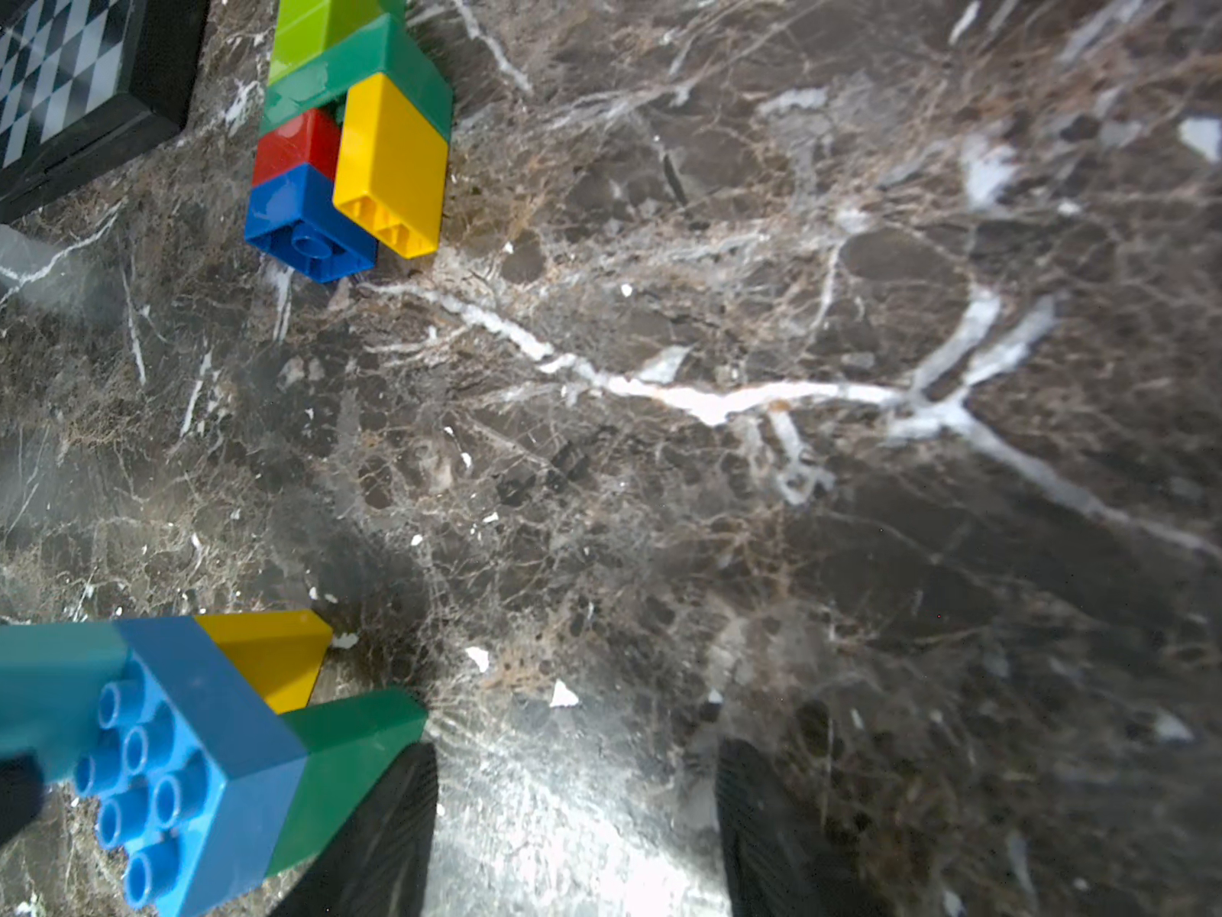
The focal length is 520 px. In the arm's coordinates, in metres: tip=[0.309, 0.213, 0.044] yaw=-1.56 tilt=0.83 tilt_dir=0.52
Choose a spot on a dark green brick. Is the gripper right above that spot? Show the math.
Dark green brick: at (351, 753)
Where the gripper would land: (635, 728)
Offset right in the picture ≈ -0.067 m
Offset up in the picture ≈ -0.008 m
Picture right, in the arm's axes = (cos(yaw), sin(yaw)) = (cos(-1.56), sin(-1.56)) = (0.011, -1.000)
Picture up, in the arm's axes = (-sin(yaw), cos(yaw)) = (1.000, 0.011)
Move = offset right × picture right + offset up × picture up = -0.067 × (0.011, -1.000) + (-0.008) × (1.000, 0.011) = (-0.009, 0.067) m
New position = tip + move = (0.309, 0.213) + (-0.009, 0.067) = (0.300, 0.280) m
Distance to move = √((-0.009)² + 0.067²) = 0.068 m
Lined up (within 0.02 m)? 0.068 ≥ 0.02, so no
